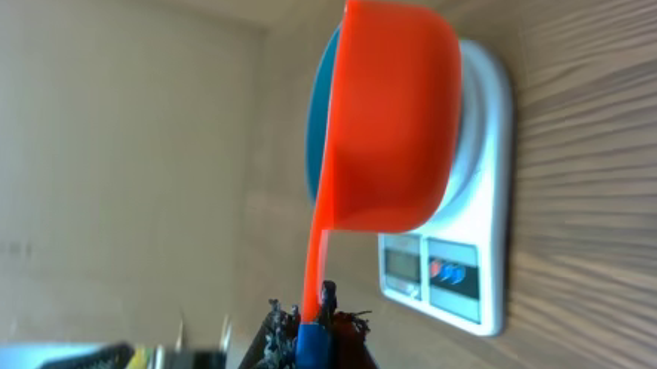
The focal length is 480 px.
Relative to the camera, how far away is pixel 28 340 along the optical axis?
1008mm

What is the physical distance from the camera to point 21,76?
94.4 cm

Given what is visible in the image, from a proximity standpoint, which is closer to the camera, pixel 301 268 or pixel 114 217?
pixel 301 268

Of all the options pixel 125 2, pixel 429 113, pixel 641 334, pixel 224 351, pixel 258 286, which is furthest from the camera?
pixel 224 351

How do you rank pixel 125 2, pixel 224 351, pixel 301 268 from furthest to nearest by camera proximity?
pixel 224 351 > pixel 125 2 > pixel 301 268

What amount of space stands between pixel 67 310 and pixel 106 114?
16.74 inches

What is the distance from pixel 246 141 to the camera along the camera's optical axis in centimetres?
114.3

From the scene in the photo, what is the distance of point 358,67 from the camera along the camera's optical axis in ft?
0.344

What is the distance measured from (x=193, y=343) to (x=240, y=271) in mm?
226

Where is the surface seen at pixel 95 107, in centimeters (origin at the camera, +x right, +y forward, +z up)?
(-49.2, 100.4, 16.3)

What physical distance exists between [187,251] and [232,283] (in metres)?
0.129

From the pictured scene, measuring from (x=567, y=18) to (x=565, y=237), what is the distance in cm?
14.2

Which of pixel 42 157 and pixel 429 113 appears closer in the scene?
pixel 429 113

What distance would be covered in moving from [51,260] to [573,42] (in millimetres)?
1044

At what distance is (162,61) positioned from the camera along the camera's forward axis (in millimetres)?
1048

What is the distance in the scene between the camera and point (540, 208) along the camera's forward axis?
31.6cm

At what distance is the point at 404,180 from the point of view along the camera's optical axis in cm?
10.5

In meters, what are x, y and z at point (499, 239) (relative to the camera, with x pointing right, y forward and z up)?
(0.116, 0.330, -0.037)

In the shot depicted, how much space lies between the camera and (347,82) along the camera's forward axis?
4.12 inches

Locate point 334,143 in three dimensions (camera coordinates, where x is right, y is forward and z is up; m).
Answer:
(0.001, 0.103, 0.009)

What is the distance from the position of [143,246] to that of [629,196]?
3.287 ft

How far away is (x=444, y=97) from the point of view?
10.6 cm

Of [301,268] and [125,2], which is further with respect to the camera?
[125,2]
